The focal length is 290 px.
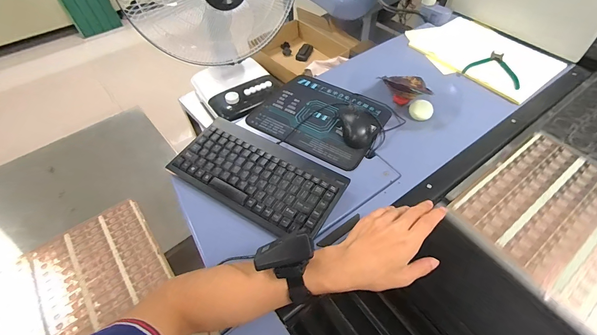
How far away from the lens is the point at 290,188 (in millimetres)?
488

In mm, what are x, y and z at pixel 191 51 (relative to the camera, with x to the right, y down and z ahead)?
(-322, -351, 898)

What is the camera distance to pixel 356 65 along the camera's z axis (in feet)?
2.41

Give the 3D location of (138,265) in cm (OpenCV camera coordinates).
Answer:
(-38.8, 23.7, 72.3)

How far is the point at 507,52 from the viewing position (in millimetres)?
737

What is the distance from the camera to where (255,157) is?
1.735ft

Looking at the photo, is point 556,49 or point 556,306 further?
point 556,49

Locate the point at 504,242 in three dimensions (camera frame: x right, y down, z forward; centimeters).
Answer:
(32.1, 11.7, 44.9)

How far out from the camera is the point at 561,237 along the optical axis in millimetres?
450

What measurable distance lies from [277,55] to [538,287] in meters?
1.14

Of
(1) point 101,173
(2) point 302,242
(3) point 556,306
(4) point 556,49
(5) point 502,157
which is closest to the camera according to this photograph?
(2) point 302,242

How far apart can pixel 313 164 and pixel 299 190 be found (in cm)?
6.3

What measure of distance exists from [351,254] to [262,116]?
0.38 metres

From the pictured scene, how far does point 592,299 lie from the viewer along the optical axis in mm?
394

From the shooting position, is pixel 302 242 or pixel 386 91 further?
pixel 386 91

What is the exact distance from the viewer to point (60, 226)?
2.765 feet

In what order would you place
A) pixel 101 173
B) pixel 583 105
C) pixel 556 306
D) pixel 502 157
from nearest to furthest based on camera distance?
pixel 556 306 → pixel 502 157 → pixel 583 105 → pixel 101 173

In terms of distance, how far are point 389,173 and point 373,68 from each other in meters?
0.32

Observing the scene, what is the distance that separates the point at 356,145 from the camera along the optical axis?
0.57 meters

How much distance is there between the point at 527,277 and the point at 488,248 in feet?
0.20

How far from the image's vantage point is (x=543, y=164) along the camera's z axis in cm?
53.7

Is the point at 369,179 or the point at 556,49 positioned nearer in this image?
the point at 369,179

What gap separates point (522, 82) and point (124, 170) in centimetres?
112.6
